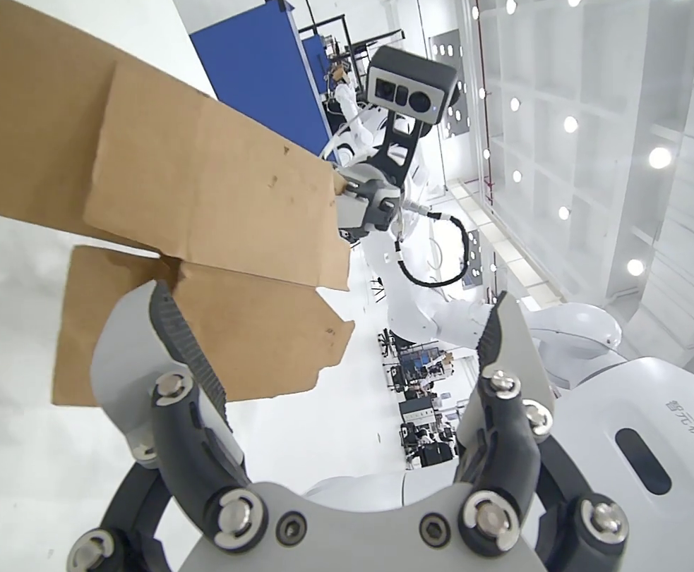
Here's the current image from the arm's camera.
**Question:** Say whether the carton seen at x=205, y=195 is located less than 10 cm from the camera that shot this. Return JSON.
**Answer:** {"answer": false}

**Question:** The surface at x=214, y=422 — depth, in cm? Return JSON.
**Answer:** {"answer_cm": 7.7}

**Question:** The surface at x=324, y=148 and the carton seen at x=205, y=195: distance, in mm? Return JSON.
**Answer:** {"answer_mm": 911}

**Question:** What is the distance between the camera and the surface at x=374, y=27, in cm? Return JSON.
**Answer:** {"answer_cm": 610.4}

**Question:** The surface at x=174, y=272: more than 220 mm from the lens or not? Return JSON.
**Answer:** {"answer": false}

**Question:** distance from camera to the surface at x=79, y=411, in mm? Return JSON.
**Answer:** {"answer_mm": 217}

